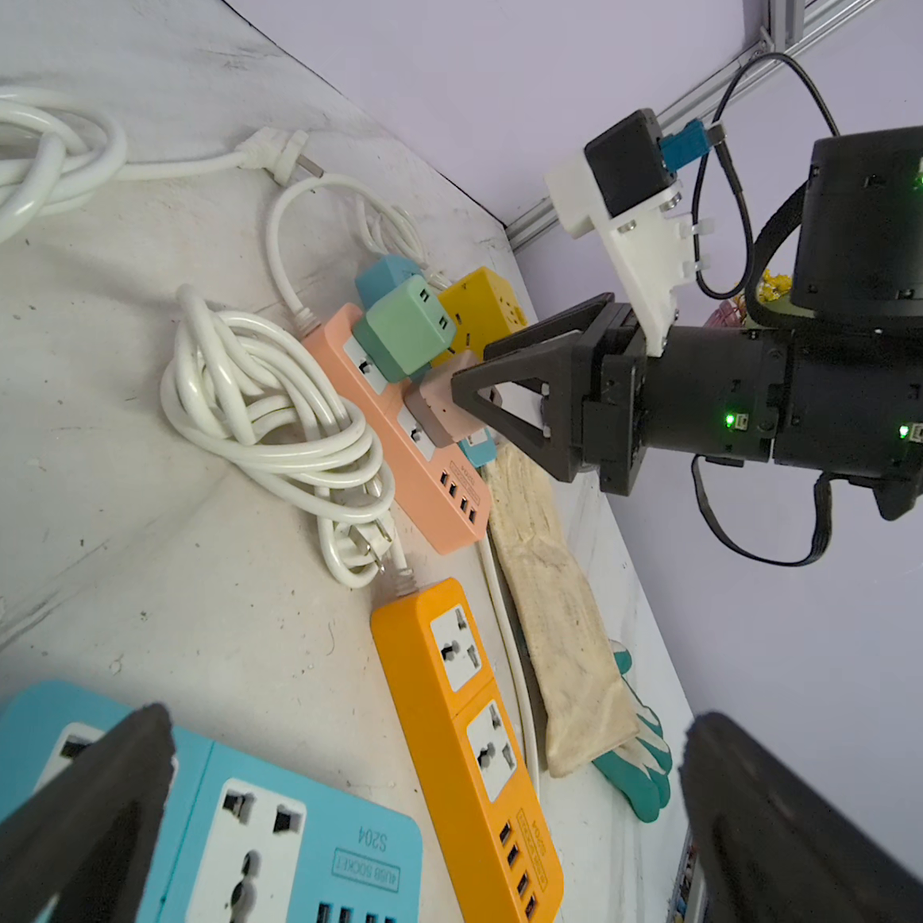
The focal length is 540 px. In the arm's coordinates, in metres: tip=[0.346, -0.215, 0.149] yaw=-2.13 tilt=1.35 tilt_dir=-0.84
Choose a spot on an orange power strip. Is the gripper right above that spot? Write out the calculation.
Orange power strip: pixel (440, 488)
Going straight down, the gripper lands at: (90, 831)
Gap right in the picture ≈ 0.121 m
Gap up in the picture ≈ 0.174 m
Picture right, in the arm's axes = (cos(yaw), sin(yaw)) = (cos(-2.13), sin(-2.13)) = (-0.531, -0.848)
Picture up, in the arm's axes = (-sin(yaw), cos(yaw)) = (0.848, -0.531)
Move = gap right * picture right + gap up * picture up = 0.121 * (-0.531, -0.848) + 0.174 * (0.848, -0.531) = (0.083, -0.195) m
Goal = tip + move = (0.346, -0.215) + (0.083, -0.195) = (0.429, -0.410) m
Distance to move = sqrt(0.083^2 + (-0.195)^2) = 0.212 m
Lined up (within 0.02 m)? 0.212 >= 0.02, so no
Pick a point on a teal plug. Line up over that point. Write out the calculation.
Teal plug: pixel (403, 332)
Going straight down, the gripper lands at: (90, 831)
Gap right in the picture ≈ 0.050 m
Gap up in the picture ≈ 0.219 m
Picture right, in the arm's axes = (cos(yaw), sin(yaw)) = (cos(-2.13), sin(-2.13)) = (-0.531, -0.848)
Picture up, in the arm's axes = (-sin(yaw), cos(yaw)) = (0.848, -0.531)
Move = gap right * picture right + gap up * picture up = 0.050 * (-0.531, -0.848) + 0.219 * (0.848, -0.531) = (0.159, -0.159) m
Goal = tip + move = (0.346, -0.215) + (0.159, -0.159) = (0.505, -0.374) m
Distance to move = sqrt(0.159^2 + (-0.159)^2) = 0.225 m
Lined up before moving (within 0.02 m)? 0.225 >= 0.02, so no
